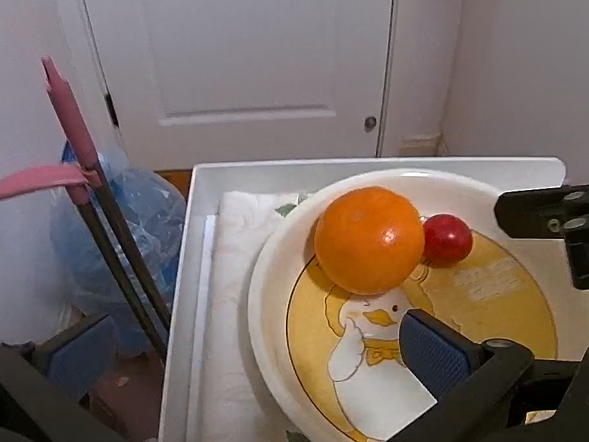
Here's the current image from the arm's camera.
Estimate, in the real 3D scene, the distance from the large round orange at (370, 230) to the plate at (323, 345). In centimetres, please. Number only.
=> 6.7
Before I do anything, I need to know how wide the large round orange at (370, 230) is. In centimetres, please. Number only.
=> 6.1
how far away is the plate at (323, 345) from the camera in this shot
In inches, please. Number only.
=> 10.0
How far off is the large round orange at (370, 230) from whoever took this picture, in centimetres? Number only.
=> 25.0
